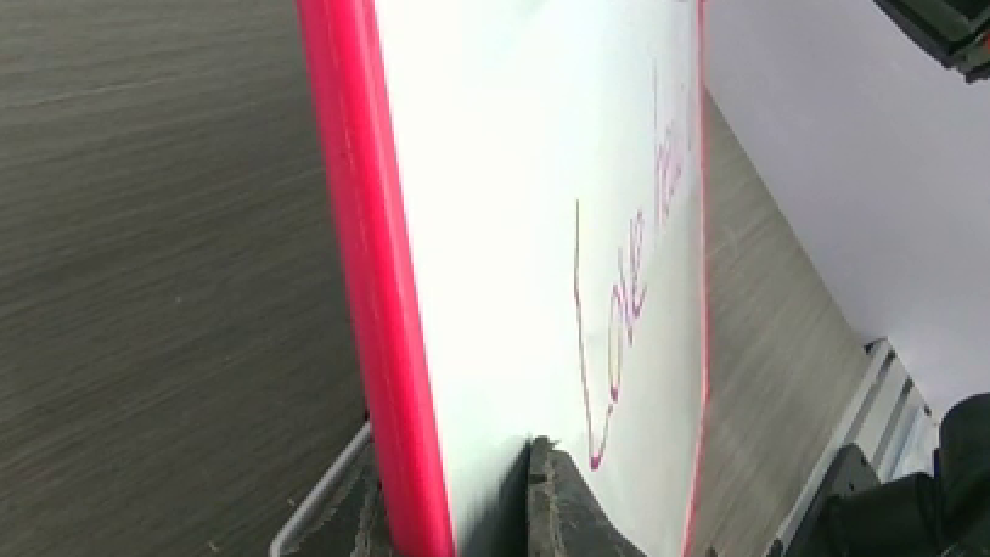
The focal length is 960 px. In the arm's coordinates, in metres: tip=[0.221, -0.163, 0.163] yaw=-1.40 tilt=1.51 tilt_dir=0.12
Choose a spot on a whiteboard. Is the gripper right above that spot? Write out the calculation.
Whiteboard: pixel (531, 127)
Going straight down, the gripper lands at: (462, 467)
Gap right in the image: about -0.014 m (as if seen from straight overhead; perspective puts the point's pixel right of the landing spot)
Gap up in the image: about 0.040 m
Image right, in the arm's axes = (cos(yaw), sin(yaw)) = (cos(-1.40), sin(-1.40)) = (0.170, -0.985)
Image up, in the arm's axes = (-sin(yaw), cos(yaw)) = (0.985, 0.170)
Move = gap right * image right + gap up * image up = -0.014 * (0.170, -0.985) + 0.040 * (0.985, 0.170) = (0.037, 0.021) m
New position = tip + move = (0.221, -0.163) + (0.037, 0.021) = (0.258, -0.142) m
Length of the move = sqrt(0.037^2 + 0.021^2) = 0.043 m
Lined up (within 0.02 m)? 0.043 >= 0.02, so no
